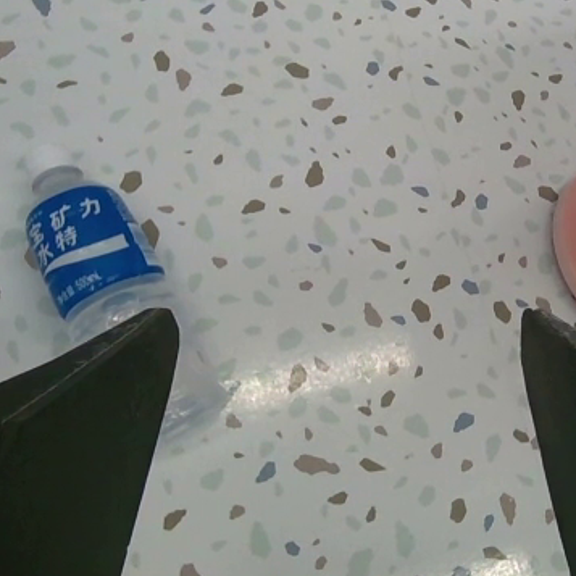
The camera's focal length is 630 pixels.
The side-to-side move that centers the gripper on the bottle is 160 mm left.
